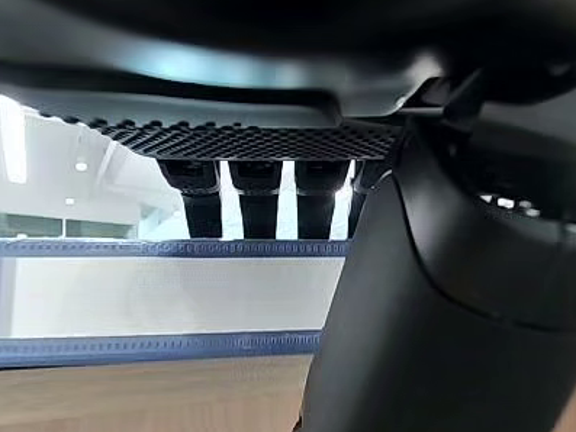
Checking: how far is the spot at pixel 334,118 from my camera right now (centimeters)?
6.3
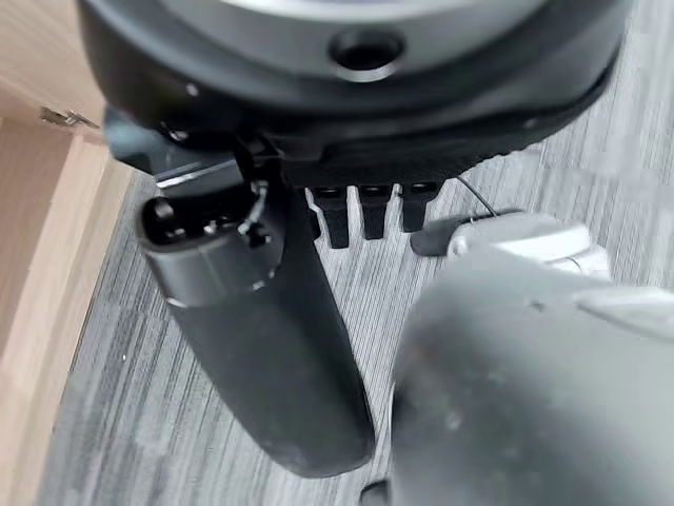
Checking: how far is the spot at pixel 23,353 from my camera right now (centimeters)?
62.3
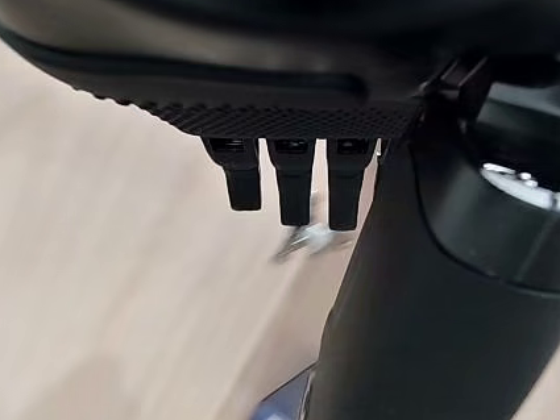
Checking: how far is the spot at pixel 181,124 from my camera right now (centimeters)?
8.5
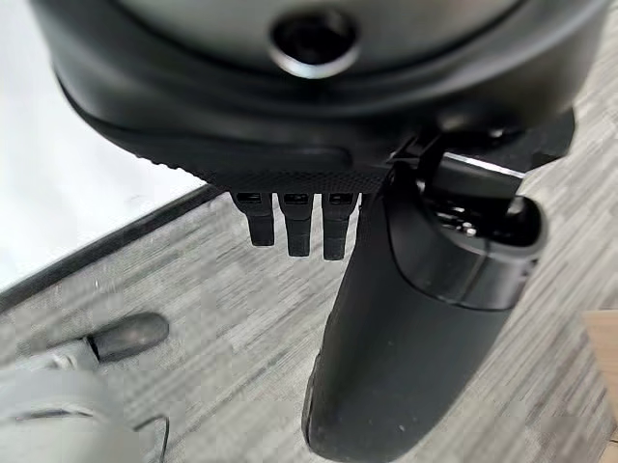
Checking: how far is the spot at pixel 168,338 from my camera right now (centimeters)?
53.7
